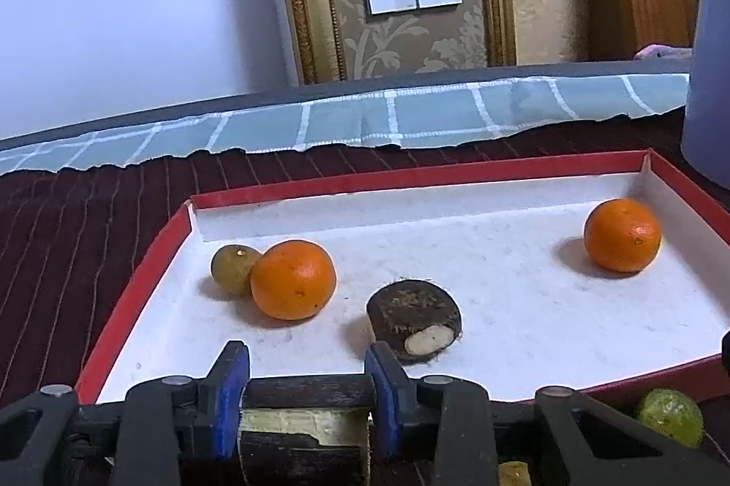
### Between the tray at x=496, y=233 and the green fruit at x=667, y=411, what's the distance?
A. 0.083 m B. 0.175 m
B. 0.175 m

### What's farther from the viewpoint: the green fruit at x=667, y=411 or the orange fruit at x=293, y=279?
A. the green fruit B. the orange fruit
B. the orange fruit

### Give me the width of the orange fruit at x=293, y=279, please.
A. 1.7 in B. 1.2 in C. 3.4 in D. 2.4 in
A. 1.7 in

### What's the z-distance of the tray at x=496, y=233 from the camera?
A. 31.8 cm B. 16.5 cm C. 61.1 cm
A. 31.8 cm

